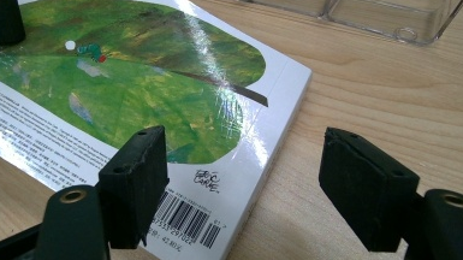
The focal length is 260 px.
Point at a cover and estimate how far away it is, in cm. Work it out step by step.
Position in the image: (128, 63)
Edges: (20, 43), (262, 180)
Apparent size = sqrt((262 - 20)**2 + (180 - 43)**2) = 278 px
Physical size ~ 14.9 cm
Distance = focal length * physical size / apparent size = 260 * 14.9 / 278 = 13.9 cm
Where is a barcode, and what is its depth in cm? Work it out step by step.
Position in the image: (178, 214)
Edges: (173, 228), (187, 203)
Apparent size = sqrt((187 - 173)**2 + (228 - 203)**2) = 29 px
Physical size ~ 1.1 cm
Distance = focal length * physical size / apparent size = 260 * 1.1 / 29 = 9.9 cm
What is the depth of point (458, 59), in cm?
18.0
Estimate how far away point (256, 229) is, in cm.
12.6
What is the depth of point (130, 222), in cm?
6.7
